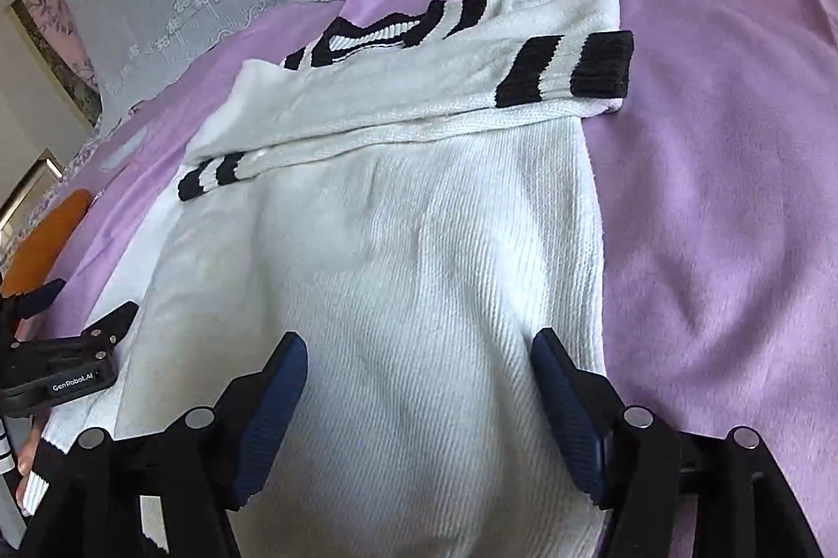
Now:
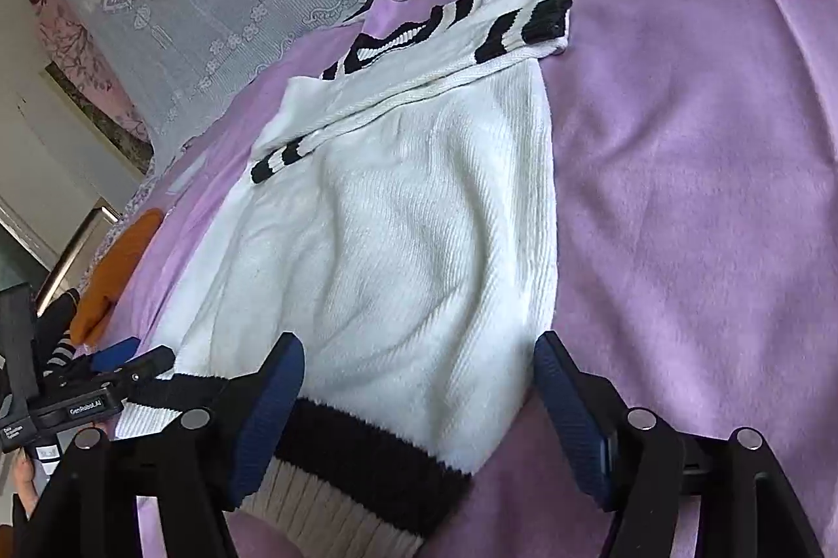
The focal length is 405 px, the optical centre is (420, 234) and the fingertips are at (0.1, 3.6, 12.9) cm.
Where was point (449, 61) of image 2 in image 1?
[454, 91]
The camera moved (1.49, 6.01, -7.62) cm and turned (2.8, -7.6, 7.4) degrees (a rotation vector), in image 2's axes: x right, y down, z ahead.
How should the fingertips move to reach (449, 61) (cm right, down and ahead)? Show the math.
In image 1: (454, 91)
Lens distortion: too large to triangulate
Depth by eye ~ 28.7 cm
Right of the camera ~ 2.2 cm
Down from the camera ~ -13.1 cm
Offset = (right, down, depth) - fingertips = (2.2, -13.1, 28.7) - (0.1, 3.6, 12.9) = (2.1, -16.7, 15.8) cm
Would closing now pinch that exact spot? no
